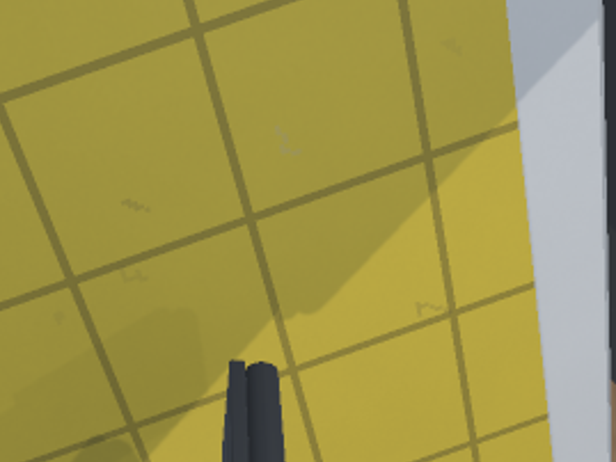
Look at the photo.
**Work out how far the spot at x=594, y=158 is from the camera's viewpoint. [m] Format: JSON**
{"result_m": 0.131}

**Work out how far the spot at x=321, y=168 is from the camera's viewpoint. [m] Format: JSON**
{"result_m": 0.117}

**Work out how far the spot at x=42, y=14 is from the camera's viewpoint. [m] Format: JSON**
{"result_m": 0.098}

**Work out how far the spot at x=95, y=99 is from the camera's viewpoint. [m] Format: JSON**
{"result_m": 0.104}

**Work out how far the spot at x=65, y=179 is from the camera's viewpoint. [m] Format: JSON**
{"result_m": 0.106}

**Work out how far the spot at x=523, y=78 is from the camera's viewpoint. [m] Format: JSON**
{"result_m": 0.123}

